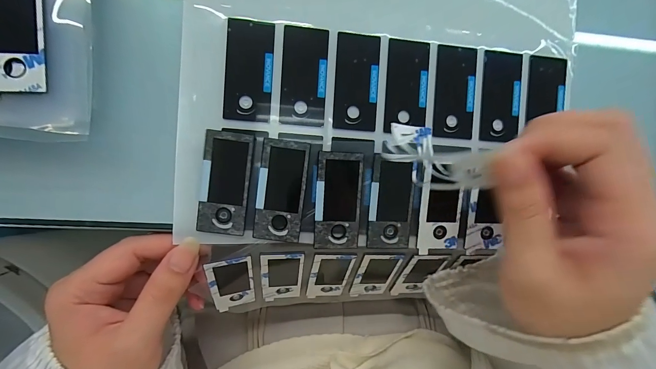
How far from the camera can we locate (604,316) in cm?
12.9

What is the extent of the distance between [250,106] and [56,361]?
0.171 m

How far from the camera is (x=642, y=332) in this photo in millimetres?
129

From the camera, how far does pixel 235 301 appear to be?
0.708 ft

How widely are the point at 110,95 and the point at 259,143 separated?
0.303ft

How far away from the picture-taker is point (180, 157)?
17.6cm

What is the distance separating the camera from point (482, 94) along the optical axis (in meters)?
0.201

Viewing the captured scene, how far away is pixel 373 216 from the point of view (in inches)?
7.38

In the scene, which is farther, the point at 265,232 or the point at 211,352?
the point at 211,352

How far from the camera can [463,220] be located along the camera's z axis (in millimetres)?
196

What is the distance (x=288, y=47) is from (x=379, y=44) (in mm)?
57

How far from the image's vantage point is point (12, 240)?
455 mm

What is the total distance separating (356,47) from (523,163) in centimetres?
11.6

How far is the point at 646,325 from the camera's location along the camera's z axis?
130 millimetres

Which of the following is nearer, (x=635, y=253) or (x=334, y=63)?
(x=635, y=253)

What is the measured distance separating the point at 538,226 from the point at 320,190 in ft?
0.360

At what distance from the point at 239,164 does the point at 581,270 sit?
0.174 meters

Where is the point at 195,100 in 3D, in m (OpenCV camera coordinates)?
(-0.076, -0.049, 0.175)

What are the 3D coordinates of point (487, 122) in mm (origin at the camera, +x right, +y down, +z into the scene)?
(106, -41, 202)

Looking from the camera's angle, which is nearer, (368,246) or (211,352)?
(368,246)

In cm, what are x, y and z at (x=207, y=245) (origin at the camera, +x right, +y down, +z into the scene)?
(-7.4, 3.7, 18.7)

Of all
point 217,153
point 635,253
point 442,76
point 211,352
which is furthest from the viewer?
point 211,352

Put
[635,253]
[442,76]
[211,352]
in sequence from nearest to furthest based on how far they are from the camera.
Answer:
1. [635,253]
2. [442,76]
3. [211,352]
